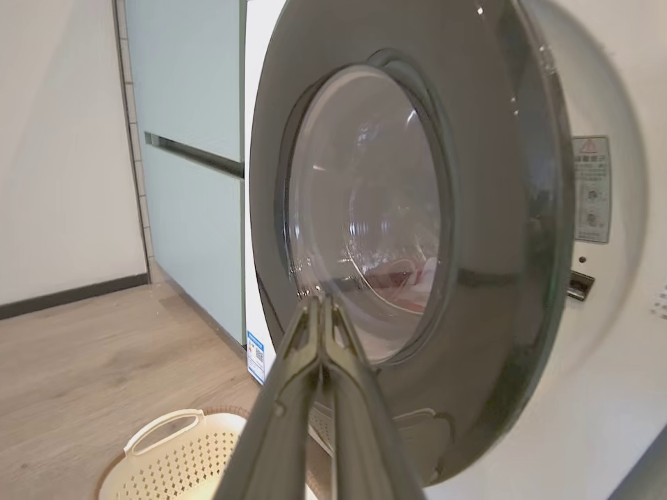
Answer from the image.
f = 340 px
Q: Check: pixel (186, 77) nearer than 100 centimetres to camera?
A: Yes
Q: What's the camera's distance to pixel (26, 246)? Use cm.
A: Roughly 90.4 centimetres
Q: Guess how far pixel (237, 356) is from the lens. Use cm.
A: Roughly 86.7 centimetres
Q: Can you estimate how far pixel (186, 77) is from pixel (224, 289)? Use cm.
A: Roughly 45.3 centimetres
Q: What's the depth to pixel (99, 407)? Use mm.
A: Roughly 673 millimetres
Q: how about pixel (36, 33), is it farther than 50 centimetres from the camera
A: Yes
